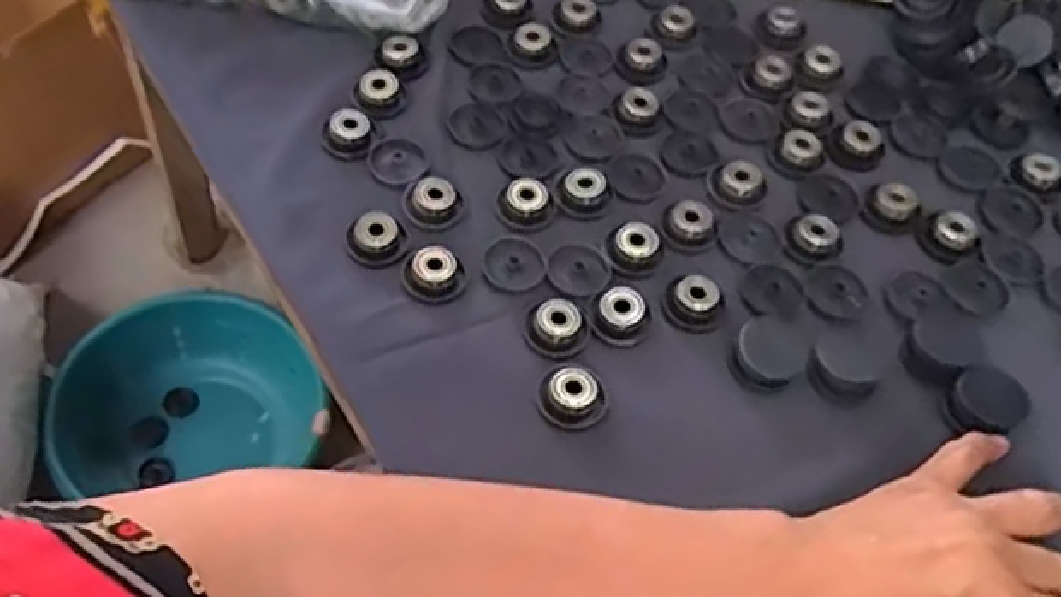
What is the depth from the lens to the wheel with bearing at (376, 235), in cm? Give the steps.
Edge pixels: (346, 238), (406, 238)
Actual span across the line of sight ≈ 3.2 cm
Apparent span = 406 − 346 = 60 px
Focal length ≈ 950 px
Distance = focal length × actual span / apparent span = 950 × 3.2 / 60 = 50.7 cm
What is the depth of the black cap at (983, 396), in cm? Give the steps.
Edge pixels: (945, 400), (1030, 400)
Actual span across the line of sight ≈ 4.1 cm
Apparent span = 1030 − 945 = 85 px
Distance = focal length × actual span / apparent span = 950 × 4.1 / 85 = 45.8 cm
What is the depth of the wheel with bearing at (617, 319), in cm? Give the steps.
Edge pixels: (621, 285), (621, 345)
Actual span across the line of sight ≈ 3.1 cm
Apparent span = 345 − 285 = 60 px
Distance = focal length × actual span / apparent span = 950 × 3.1 / 60 = 49.1 cm
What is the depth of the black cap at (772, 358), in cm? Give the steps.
Edge pixels: (730, 354), (805, 354)
Actual span across the line of sight ≈ 3.7 cm
Apparent span = 805 − 730 = 75 px
Distance = focal length × actual span / apparent span = 950 × 3.7 / 75 = 46.9 cm
